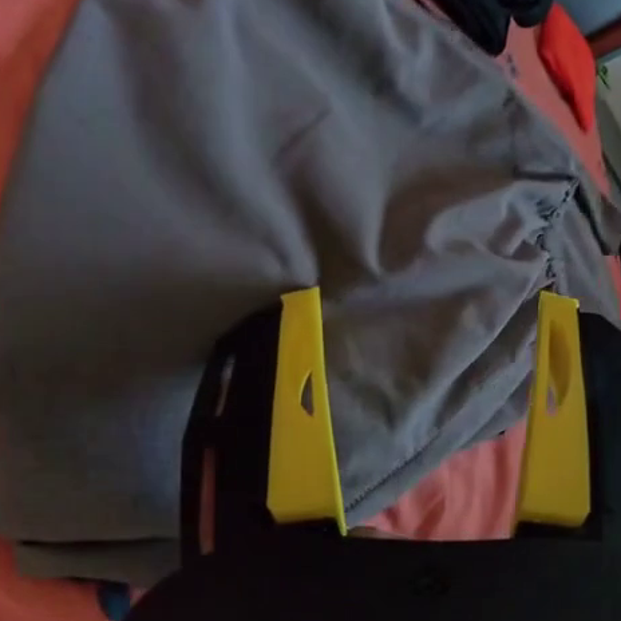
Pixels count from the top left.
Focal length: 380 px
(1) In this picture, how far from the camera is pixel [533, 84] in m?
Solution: 0.429 m.
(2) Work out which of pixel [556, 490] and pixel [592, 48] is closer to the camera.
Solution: Pixel [556, 490].
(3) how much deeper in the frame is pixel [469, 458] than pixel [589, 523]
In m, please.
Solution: 0.188 m.
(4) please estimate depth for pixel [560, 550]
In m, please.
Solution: 0.043 m.
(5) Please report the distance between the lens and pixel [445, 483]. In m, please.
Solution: 0.222 m.
